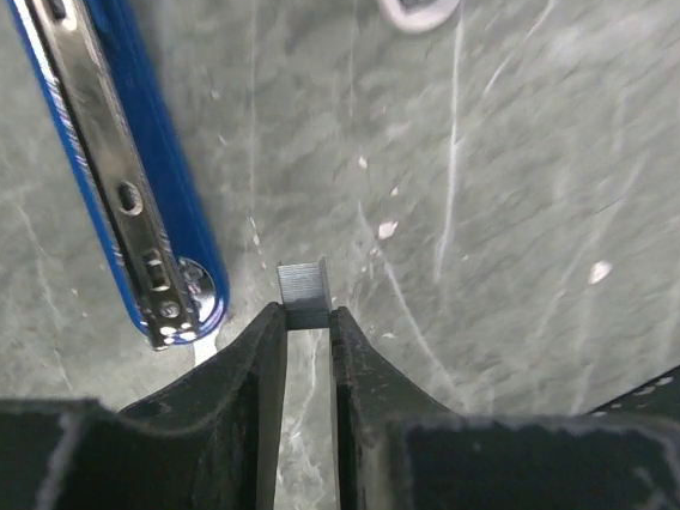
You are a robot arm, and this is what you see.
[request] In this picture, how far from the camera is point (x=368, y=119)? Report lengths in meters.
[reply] Roughly 0.193 m.
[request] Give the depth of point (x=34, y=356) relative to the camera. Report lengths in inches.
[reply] Looks like 7.4 in.
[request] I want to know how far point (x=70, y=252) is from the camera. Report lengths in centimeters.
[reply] 18.0 cm or so.
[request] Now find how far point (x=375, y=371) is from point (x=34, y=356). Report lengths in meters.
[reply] About 0.152 m.
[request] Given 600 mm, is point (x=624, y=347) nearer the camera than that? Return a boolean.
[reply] true
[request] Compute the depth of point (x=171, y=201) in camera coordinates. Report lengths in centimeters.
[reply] 17.4 cm from the camera.
